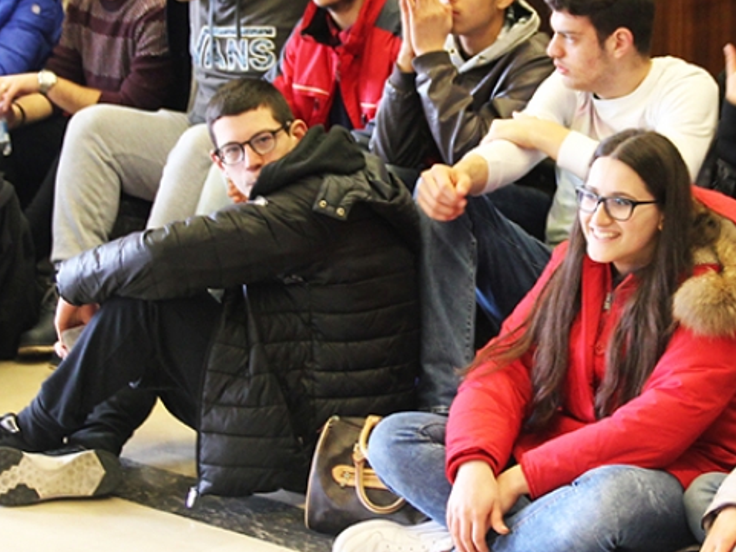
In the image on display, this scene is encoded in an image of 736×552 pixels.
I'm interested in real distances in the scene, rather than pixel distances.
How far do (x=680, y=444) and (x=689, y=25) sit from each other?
5.70 ft

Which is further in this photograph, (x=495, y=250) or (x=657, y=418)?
(x=495, y=250)

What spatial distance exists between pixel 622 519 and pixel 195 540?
0.80 m

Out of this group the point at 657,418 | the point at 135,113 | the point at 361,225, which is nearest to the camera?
the point at 657,418

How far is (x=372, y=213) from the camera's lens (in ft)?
11.0

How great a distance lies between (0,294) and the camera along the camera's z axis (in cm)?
418

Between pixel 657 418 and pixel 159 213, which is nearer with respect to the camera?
pixel 657 418

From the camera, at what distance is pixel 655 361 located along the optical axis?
286cm

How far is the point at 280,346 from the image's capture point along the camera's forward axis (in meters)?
3.31

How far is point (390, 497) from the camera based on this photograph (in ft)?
10.3

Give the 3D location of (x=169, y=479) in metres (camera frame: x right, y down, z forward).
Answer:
(-0.37, 0.37, 3.48)

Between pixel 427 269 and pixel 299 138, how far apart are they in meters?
0.34

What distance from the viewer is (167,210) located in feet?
12.9

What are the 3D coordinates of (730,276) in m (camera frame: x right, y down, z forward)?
(0.55, 0.00, 2.80)

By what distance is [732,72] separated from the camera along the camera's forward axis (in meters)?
3.45

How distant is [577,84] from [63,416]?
1106 mm

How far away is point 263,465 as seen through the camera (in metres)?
3.26

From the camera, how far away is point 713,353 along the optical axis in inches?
111

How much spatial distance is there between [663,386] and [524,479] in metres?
0.25

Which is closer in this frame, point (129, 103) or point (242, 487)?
point (242, 487)

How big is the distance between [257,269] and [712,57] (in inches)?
61.8

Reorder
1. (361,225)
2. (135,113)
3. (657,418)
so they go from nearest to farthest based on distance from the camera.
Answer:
(657,418), (361,225), (135,113)

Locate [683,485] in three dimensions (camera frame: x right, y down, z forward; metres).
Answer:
(0.48, 0.32, 2.83)
